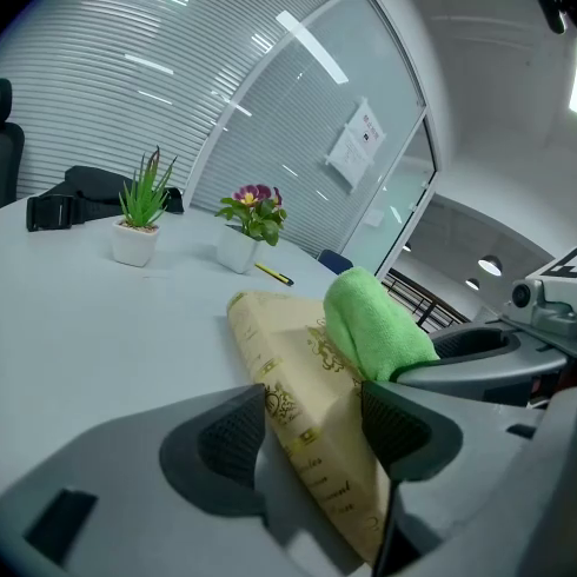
Is the breadth of the green cloth smaller than 1.2 inches?
Answer: No
Guess how far the green cloth is from the lens. Answer in inches. Round it. Tell me briefly.
Answer: In camera coordinates, the green cloth has a depth of 4 inches.
